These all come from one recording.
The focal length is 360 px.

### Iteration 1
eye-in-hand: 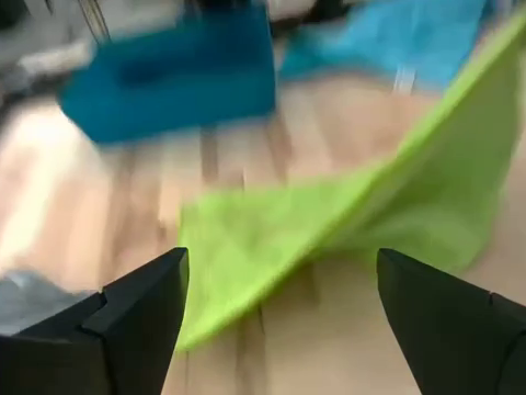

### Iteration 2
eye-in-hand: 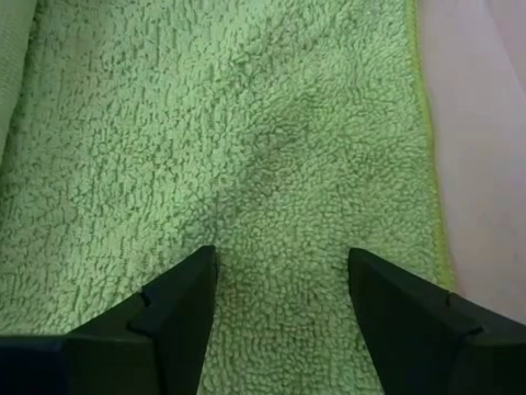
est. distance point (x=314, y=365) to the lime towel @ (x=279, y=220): 4.5 cm
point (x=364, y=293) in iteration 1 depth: 25.5 cm
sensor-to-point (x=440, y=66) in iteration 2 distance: 12.9 cm
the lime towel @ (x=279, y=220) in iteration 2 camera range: 11.4 cm
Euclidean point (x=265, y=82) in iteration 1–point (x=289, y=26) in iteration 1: 26.8 cm
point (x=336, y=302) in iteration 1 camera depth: 25.4 cm
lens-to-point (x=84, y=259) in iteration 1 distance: 31.9 cm
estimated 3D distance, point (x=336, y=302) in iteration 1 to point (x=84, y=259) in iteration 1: 22.6 cm
